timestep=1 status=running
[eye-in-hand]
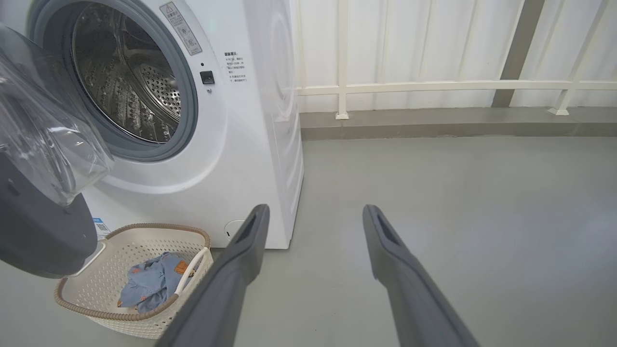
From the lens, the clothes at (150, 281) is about 0.466 meters away.
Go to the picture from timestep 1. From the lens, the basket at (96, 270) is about 0.518 meters away.
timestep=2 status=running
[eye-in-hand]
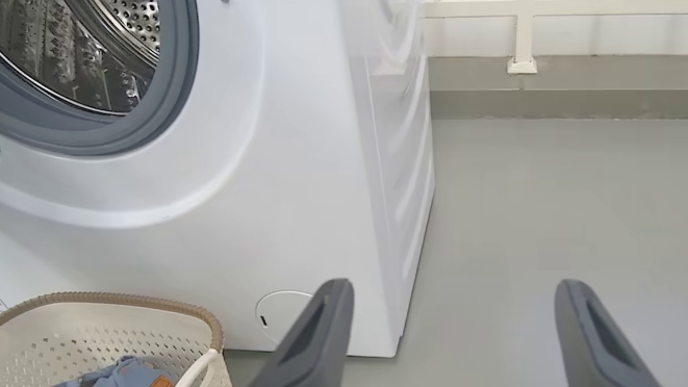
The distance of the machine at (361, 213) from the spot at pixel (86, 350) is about 0.396 meters.
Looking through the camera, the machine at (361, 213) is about 0.488 meters away.
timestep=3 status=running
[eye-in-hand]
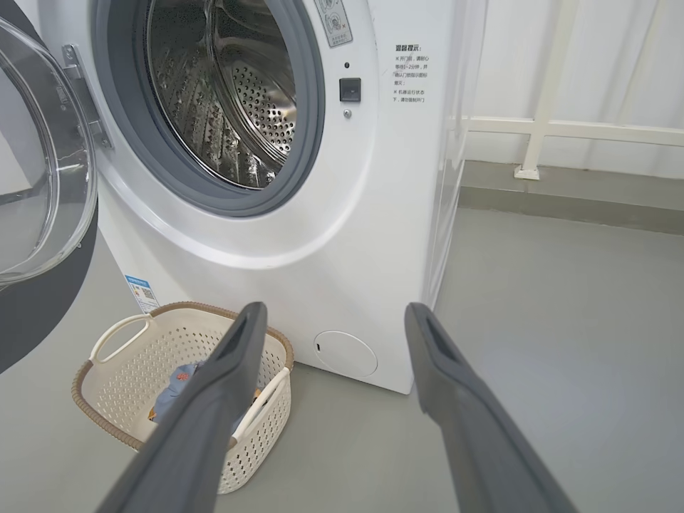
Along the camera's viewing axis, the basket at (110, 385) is 0.498 meters out.
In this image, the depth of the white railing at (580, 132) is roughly 0.993 meters.
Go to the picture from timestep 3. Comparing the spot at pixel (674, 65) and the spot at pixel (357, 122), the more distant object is the spot at pixel (674, 65).
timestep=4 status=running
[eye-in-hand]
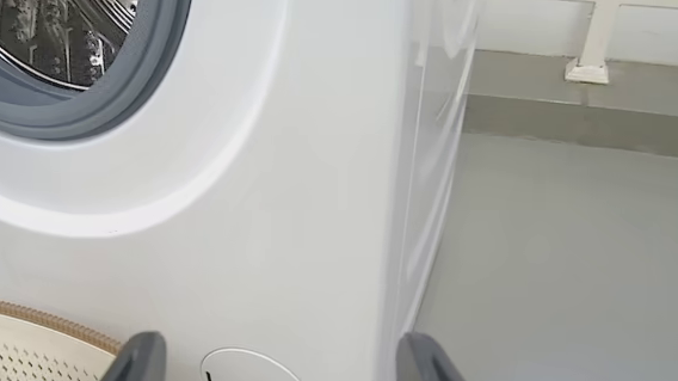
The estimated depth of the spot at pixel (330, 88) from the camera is 0.327 meters.
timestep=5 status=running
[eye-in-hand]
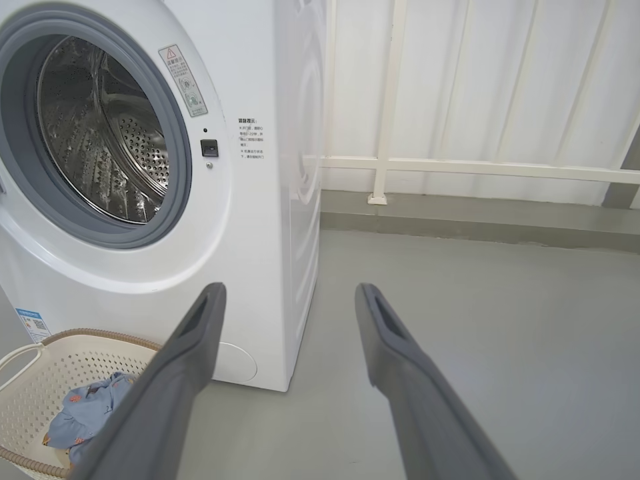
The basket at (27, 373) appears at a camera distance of 0.477 meters.
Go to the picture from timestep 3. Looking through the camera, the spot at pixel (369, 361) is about 0.529 meters away.
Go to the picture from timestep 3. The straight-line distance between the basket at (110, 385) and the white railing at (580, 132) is 1.238 meters.
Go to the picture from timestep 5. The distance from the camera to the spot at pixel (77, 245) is 0.503 meters.
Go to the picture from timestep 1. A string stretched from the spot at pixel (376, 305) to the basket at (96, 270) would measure 0.624 meters.
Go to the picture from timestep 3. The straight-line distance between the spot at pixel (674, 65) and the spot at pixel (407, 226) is 1.028 meters.
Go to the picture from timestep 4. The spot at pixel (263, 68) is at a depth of 0.345 meters.
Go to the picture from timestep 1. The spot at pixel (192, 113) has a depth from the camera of 0.446 meters.
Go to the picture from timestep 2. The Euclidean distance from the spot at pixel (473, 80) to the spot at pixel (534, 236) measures 0.520 meters.
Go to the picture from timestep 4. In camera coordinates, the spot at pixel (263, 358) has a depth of 0.460 meters.
